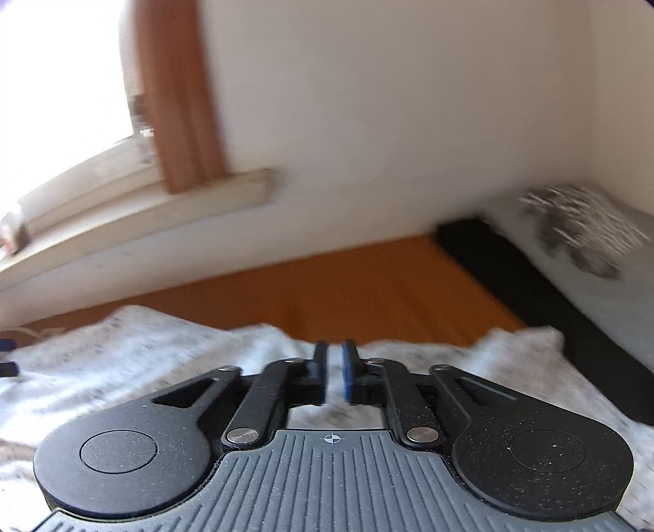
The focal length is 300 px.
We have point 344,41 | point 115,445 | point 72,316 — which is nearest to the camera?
point 115,445

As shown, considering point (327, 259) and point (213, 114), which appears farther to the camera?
point (327, 259)

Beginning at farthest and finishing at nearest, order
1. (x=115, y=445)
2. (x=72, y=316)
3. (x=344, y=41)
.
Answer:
1. (x=72, y=316)
2. (x=344, y=41)
3. (x=115, y=445)

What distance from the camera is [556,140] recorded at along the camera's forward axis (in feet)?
1.136

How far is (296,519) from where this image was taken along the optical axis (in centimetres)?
3.5

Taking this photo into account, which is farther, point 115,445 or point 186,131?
point 186,131

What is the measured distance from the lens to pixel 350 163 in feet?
1.025

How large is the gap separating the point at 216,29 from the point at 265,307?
281 mm

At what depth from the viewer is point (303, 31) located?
0.745 ft

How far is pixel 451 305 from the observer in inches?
10.40

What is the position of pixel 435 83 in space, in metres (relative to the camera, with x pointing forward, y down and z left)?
(0.281, -0.212, -0.114)

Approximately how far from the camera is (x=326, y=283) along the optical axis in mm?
313

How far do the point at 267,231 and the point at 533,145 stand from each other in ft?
1.263

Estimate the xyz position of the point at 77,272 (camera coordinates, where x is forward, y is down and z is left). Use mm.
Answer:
(296, -3, 332)

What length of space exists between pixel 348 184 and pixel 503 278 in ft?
0.624

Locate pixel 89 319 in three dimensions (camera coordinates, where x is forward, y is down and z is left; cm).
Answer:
(29.6, 5.7, 31.1)

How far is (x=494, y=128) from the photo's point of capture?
0.322m

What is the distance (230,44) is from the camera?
8.59 inches

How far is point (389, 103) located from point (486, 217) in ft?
0.587

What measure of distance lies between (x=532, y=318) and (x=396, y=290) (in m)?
0.132

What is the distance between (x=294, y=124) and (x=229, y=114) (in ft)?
0.216

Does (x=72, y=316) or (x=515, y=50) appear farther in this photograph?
(x=72, y=316)

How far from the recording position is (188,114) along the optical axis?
0.788ft
